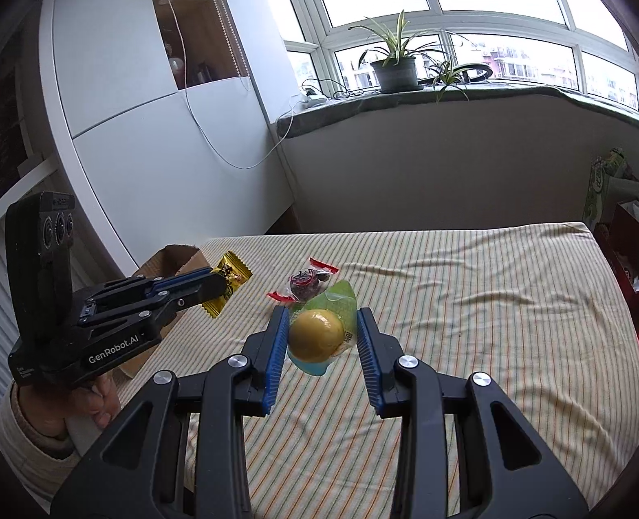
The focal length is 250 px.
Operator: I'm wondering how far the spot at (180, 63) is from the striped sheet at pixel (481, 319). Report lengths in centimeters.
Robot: approximately 100.5 centimetres
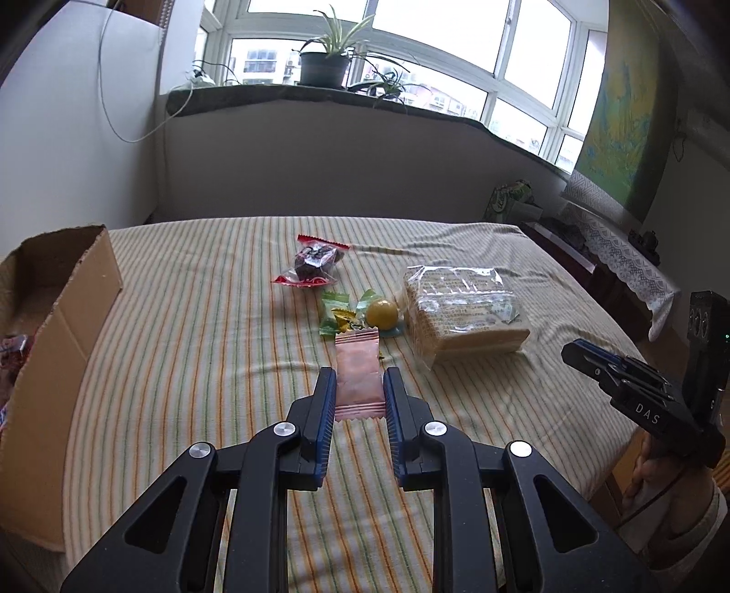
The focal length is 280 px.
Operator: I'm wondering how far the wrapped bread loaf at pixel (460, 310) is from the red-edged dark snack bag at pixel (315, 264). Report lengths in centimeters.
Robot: approximately 12.1 centimetres
